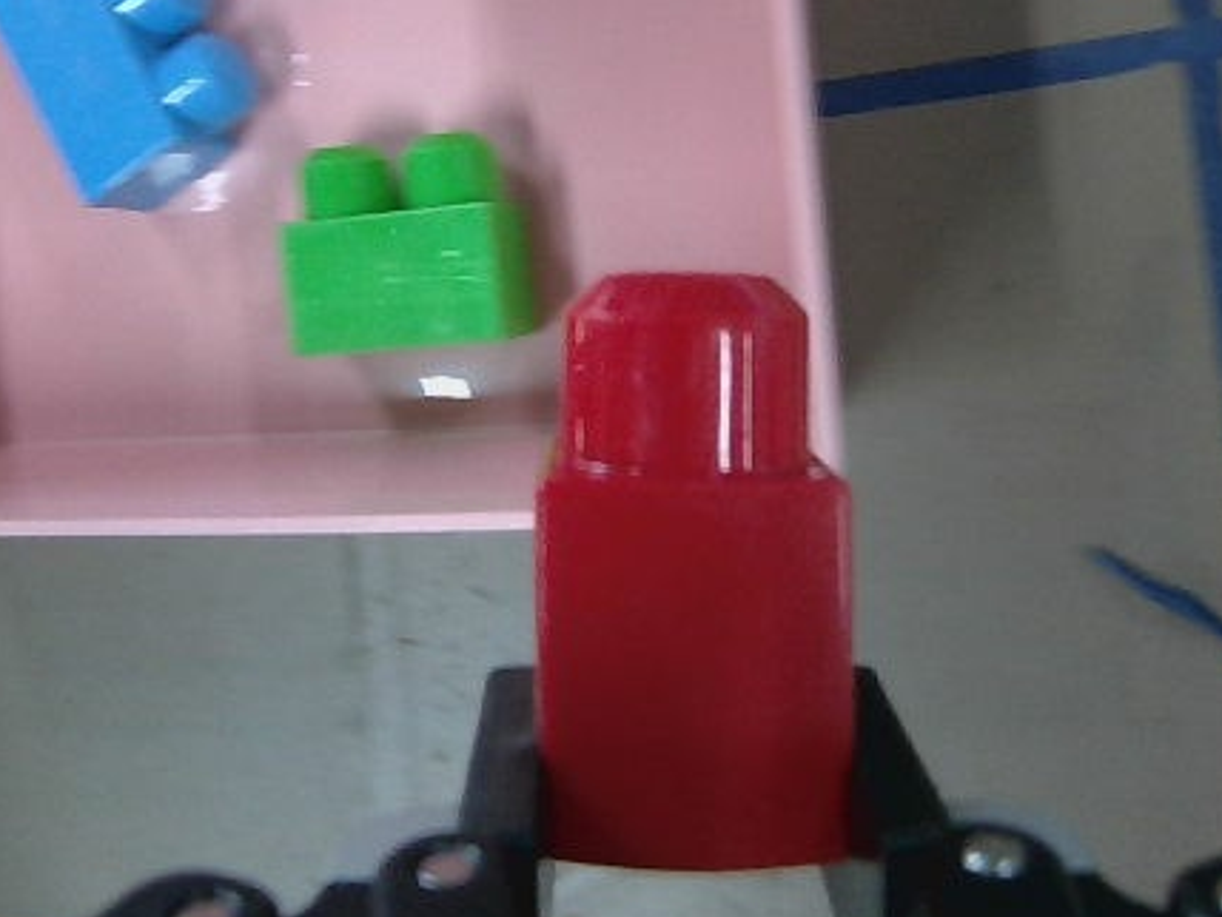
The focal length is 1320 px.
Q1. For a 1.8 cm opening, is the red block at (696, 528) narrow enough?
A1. no

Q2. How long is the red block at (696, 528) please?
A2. 6 cm

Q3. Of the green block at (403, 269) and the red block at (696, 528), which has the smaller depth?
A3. the red block

